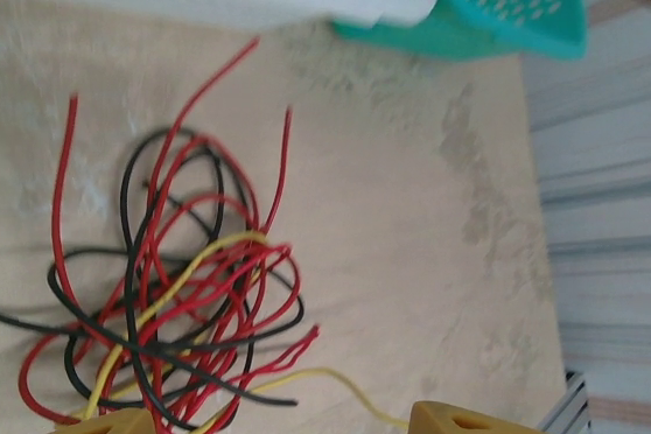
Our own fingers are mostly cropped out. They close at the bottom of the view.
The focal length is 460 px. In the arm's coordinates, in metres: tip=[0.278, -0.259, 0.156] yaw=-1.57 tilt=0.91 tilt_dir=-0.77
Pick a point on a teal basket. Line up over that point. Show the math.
Teal basket: at (480, 19)
Where the gripper would land: (71, 373)
Gap right in the image: about 0.178 m
Gap up in the image: about 0.195 m
Image right, in the arm's axes = (cos(yaw), sin(yaw)) = (cos(-1.57), sin(-1.57)) = (0.001, -1.000)
Image up, in the arm's axes = (-sin(yaw), cos(yaw)) = (1.000, 0.001)
Move = gap right * image right + gap up * image up = 0.178 * (0.001, -1.000) + 0.195 * (1.000, 0.001) = (0.195, -0.178) m
Goal = tip + move = (0.278, -0.259) + (0.195, -0.178) = (0.473, -0.437) m
Length of the move = sqrt(0.195^2 + (-0.178)^2) = 0.264 m
Lined up already (within 0.02 m)? 0.264 >= 0.02, so no
